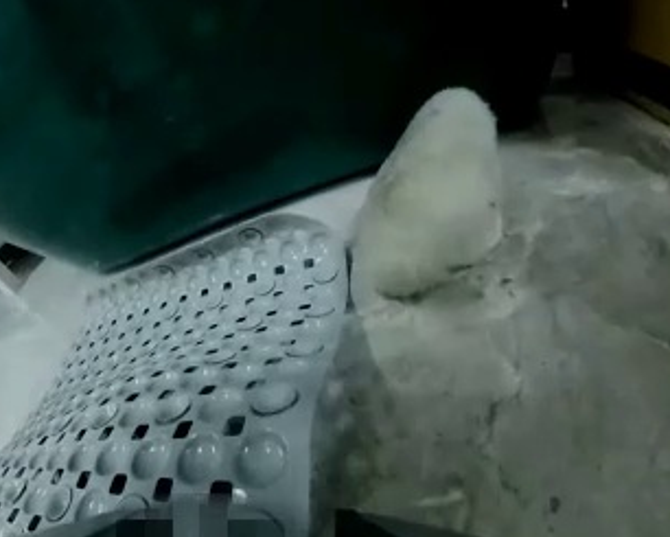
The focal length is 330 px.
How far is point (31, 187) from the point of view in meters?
0.309

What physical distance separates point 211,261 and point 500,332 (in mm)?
205

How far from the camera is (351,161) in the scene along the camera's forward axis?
377mm

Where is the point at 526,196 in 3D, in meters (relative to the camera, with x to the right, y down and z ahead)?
(0.161, -0.064, 0.283)

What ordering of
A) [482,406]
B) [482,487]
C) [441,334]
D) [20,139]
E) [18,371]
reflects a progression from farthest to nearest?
[18,371] > [20,139] > [441,334] > [482,406] > [482,487]

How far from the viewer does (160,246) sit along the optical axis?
0.421 meters

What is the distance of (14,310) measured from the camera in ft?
1.967

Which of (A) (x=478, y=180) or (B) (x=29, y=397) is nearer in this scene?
(A) (x=478, y=180)

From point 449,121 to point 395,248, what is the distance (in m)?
0.089

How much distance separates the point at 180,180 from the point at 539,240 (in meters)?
0.350

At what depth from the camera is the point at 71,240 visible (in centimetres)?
38.5

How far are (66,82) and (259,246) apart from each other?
262 mm

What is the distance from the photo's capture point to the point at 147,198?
14.41 inches

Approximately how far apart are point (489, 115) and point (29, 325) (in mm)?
754

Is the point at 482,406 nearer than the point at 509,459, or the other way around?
the point at 509,459

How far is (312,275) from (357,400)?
0.269 ft

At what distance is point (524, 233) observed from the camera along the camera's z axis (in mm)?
249

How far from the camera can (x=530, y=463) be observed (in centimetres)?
13.7

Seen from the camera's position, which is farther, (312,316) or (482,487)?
(312,316)

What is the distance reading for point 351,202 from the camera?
0.366 m

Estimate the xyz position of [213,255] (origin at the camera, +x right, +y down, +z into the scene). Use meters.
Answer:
(-0.093, -0.013, 0.249)

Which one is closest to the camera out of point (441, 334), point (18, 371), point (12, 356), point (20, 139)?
point (441, 334)

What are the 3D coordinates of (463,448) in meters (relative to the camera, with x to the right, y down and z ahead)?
(0.067, 0.083, 0.149)
